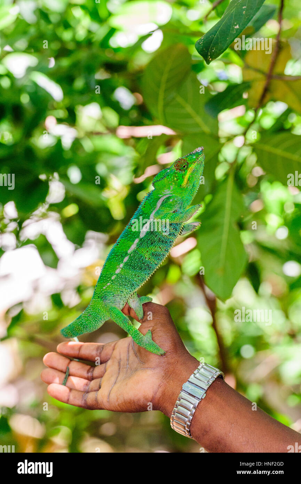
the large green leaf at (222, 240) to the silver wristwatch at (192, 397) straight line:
15.1 centimeters
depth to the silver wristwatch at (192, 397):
43.5 centimeters
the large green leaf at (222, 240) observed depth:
46.7 centimeters
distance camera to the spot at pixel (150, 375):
47.1 centimeters
